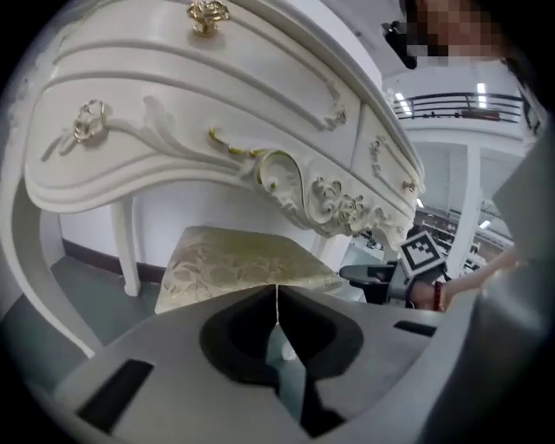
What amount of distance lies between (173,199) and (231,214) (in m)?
0.25

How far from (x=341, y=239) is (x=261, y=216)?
58.6 centimetres

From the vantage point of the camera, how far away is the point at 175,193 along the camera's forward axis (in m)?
0.43

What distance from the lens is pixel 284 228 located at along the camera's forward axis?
675 mm

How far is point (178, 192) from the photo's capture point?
0.43m

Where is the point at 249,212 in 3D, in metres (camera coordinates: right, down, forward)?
(-0.122, -0.044, 0.571)

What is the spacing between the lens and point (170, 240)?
1.555ft

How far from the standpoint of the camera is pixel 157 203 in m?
0.41

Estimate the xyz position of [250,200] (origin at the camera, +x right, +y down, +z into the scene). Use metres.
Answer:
(-0.115, -0.092, 0.556)

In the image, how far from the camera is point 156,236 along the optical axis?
1.454 feet

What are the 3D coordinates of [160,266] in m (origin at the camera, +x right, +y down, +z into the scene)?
(-0.546, 0.211, 0.481)

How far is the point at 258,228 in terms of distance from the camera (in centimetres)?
61.8

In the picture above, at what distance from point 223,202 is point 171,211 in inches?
8.60

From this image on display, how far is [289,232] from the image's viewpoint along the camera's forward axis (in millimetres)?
695

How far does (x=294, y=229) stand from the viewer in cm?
70.1
